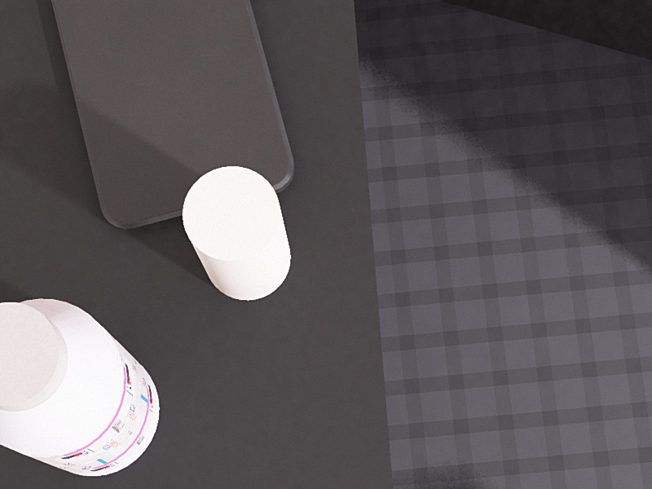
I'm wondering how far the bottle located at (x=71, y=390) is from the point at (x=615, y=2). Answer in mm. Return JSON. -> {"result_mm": 416}
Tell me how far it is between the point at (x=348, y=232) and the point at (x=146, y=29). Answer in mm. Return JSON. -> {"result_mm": 114}
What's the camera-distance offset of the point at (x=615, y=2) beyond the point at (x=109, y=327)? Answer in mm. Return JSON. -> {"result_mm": 187}
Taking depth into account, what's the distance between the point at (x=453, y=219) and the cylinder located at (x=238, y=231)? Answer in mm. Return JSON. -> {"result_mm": 304}
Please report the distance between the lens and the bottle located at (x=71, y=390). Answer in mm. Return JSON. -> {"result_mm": 423}
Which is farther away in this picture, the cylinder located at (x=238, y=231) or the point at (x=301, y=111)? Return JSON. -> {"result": "point at (x=301, y=111)"}
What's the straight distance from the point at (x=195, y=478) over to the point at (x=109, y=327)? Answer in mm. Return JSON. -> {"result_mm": 67}
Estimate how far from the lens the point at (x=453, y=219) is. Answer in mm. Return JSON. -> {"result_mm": 767}
